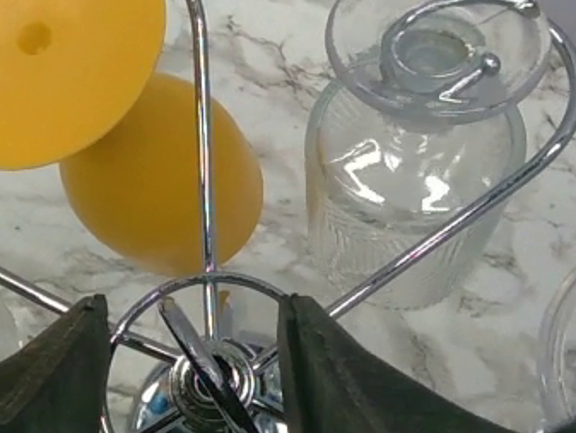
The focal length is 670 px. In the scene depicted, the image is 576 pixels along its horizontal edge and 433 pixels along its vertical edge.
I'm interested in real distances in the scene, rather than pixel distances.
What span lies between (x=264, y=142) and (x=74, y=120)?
1.248 ft

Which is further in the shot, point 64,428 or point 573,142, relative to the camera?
point 573,142

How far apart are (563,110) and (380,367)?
1.716 ft

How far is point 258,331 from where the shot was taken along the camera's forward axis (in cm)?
47.4

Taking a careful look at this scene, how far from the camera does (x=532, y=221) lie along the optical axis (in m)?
0.531

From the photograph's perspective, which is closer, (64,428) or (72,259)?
(64,428)

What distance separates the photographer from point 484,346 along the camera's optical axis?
0.494 metres

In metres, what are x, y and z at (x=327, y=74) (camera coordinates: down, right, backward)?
(-0.118, 0.032, -0.565)

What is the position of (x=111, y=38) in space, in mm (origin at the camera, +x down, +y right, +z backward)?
(-45, -45, -167)

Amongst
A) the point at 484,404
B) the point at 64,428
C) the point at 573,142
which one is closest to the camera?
the point at 64,428

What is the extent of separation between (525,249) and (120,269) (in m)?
0.306

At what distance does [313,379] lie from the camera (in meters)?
0.110

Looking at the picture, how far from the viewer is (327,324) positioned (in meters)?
0.124

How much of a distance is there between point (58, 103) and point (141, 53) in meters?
0.024

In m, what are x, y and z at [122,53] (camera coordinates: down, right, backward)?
(-0.041, -0.042, -0.166)

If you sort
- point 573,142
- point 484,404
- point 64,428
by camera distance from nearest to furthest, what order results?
point 64,428 → point 484,404 → point 573,142

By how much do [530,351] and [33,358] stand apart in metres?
0.453

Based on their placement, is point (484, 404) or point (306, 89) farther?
point (306, 89)

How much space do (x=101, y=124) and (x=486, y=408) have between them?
39.8 cm

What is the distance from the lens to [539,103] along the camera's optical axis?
569 millimetres

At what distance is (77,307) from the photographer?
0.442ft

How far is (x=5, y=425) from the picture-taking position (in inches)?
3.08

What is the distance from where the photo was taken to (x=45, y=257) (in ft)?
1.619
